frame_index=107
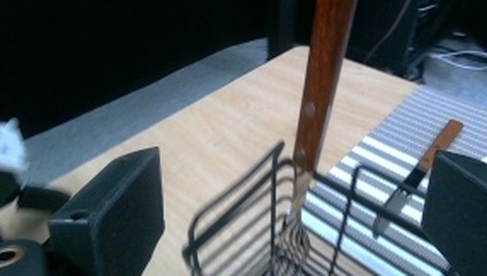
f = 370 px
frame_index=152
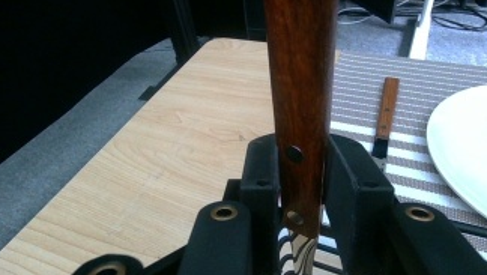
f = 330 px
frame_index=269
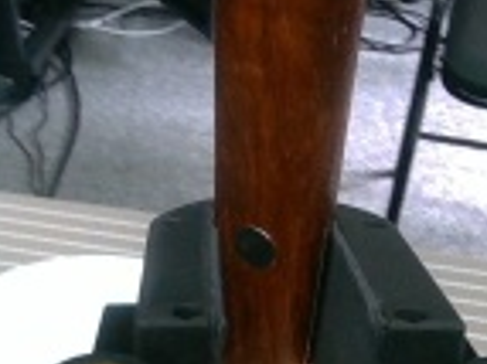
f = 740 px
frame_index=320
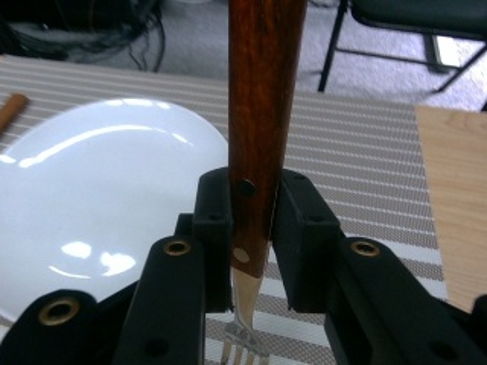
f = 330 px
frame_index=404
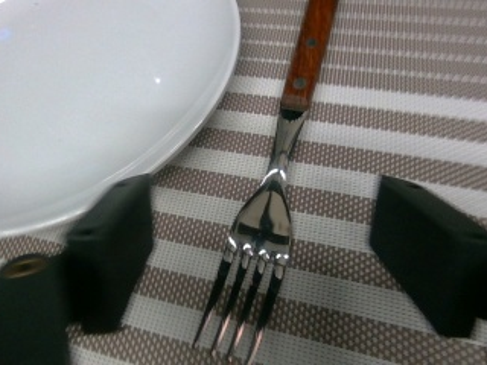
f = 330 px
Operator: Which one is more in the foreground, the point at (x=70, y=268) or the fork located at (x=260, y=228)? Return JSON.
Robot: {"result": "point at (x=70, y=268)"}
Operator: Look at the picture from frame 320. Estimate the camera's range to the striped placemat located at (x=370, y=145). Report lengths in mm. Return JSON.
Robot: {"result_mm": 294}
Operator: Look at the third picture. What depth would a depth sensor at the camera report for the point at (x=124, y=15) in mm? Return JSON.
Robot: {"result_mm": 2092}
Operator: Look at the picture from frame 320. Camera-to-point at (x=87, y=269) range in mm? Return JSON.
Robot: {"result_mm": 218}
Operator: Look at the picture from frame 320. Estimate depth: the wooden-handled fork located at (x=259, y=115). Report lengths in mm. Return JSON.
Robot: {"result_mm": 75}
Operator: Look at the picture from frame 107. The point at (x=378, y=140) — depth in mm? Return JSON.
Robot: {"result_mm": 419}
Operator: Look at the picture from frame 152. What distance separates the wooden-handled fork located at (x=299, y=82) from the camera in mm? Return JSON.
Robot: {"result_mm": 75}
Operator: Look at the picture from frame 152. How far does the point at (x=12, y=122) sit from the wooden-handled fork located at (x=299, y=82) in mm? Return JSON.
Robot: {"result_mm": 1221}
